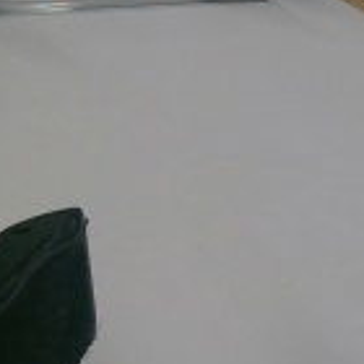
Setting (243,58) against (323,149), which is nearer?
(323,149)

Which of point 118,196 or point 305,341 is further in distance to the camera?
point 118,196

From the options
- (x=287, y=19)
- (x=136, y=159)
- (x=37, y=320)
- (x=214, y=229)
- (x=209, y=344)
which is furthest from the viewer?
(x=287, y=19)

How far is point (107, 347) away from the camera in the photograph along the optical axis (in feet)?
0.64

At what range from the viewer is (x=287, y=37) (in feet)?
1.41

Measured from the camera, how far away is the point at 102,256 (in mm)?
226

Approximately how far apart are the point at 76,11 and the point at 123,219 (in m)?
0.20

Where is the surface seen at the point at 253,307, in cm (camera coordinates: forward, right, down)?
(21.3, 2.8, 4.8)

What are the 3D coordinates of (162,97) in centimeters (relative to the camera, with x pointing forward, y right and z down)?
(32.6, -0.9, -4.7)

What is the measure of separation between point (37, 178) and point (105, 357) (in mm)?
96

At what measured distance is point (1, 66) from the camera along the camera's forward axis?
327 mm

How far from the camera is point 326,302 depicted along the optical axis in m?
0.22

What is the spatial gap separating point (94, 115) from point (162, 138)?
0.04 meters

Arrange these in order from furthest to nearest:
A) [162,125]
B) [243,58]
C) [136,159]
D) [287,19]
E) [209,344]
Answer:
[287,19]
[243,58]
[162,125]
[136,159]
[209,344]

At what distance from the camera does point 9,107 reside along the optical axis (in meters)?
0.30

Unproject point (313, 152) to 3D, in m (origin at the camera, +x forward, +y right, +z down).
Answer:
(0.307, 0.073, -0.017)

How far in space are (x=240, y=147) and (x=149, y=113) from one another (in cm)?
5.3

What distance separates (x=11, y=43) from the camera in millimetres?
349

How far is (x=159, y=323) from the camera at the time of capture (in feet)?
0.67

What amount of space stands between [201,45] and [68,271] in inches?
12.67

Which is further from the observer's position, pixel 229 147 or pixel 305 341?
pixel 229 147

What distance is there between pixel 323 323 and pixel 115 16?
0.27 m

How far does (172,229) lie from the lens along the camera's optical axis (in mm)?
242
